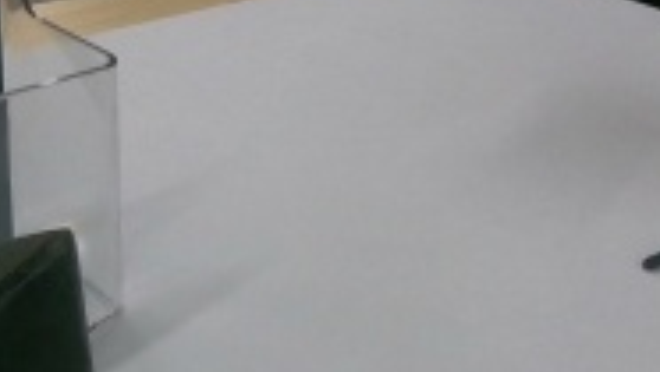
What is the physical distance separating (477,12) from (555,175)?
21.7 cm

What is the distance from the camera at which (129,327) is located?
242mm

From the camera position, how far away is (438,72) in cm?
44.8

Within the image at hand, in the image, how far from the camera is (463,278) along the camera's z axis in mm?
284

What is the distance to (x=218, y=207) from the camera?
30.4 centimetres

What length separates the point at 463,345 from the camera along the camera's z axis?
253 millimetres

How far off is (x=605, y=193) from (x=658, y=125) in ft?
0.324

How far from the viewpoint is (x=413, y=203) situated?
12.81 inches

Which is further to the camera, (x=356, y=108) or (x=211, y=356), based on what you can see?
(x=356, y=108)

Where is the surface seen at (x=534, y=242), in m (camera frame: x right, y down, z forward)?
(0.084, 0.023, 0.310)

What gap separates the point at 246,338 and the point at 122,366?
0.038 m

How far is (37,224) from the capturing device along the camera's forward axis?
0.673 feet

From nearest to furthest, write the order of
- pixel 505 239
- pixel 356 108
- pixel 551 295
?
pixel 551 295
pixel 505 239
pixel 356 108

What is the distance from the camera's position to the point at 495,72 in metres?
0.459

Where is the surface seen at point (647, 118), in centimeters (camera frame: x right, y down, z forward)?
(18.3, -3.9, 42.9)

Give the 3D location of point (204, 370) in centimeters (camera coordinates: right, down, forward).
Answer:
(-3.7, 5.5, 23.0)

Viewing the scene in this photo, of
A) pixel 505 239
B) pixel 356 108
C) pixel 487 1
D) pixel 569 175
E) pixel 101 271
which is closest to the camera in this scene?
pixel 101 271

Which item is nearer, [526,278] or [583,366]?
[583,366]

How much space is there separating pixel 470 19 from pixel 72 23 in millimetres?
260

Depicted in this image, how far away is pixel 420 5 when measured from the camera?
542mm

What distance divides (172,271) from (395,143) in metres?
0.141

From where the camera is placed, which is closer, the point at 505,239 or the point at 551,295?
the point at 551,295

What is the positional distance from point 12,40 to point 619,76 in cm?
37.5
